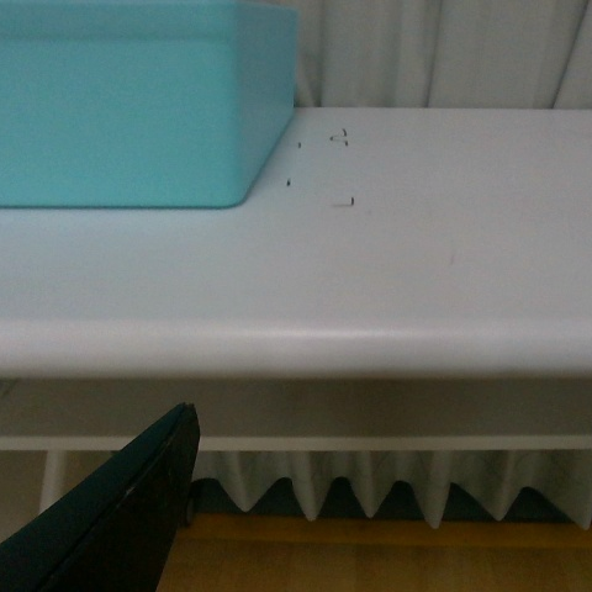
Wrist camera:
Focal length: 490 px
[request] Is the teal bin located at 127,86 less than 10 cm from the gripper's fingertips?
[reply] No
